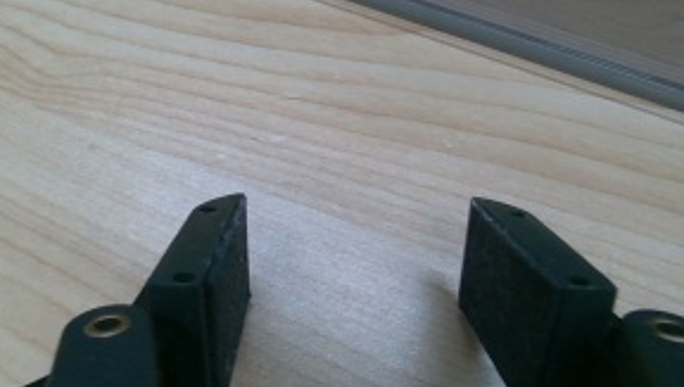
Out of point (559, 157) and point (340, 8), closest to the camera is point (559, 157).
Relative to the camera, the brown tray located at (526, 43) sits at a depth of 15.4 centimetres.
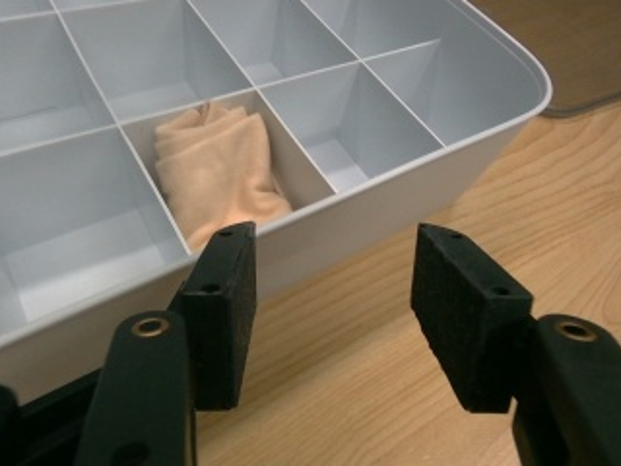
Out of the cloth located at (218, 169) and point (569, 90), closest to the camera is the cloth located at (218, 169).
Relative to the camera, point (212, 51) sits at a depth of 21.0 centimetres.
